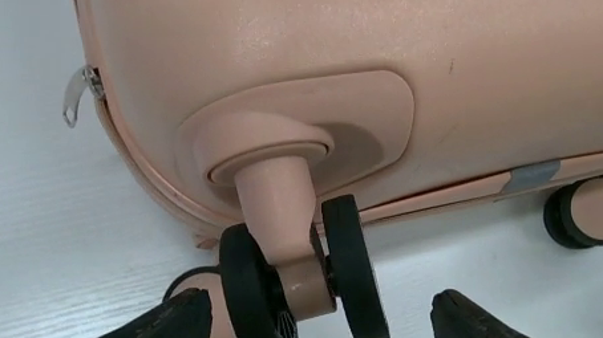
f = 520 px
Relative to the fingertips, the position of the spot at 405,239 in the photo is higher.
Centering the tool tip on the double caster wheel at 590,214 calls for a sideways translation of 19 cm to the right.
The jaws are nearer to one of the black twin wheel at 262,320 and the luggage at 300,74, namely the black twin wheel.
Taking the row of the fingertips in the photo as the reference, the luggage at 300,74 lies above it.
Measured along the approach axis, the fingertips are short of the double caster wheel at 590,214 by 17 cm.
